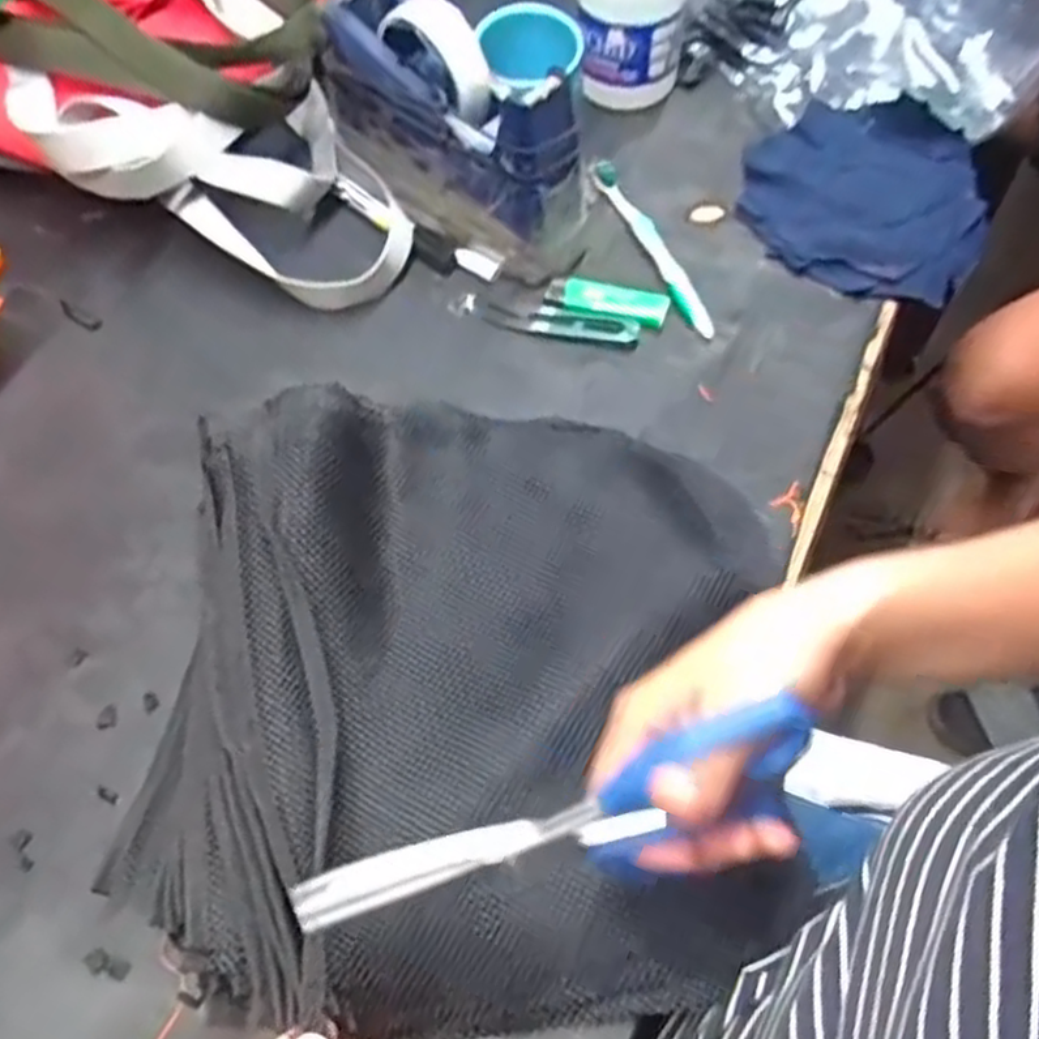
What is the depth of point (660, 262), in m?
0.610
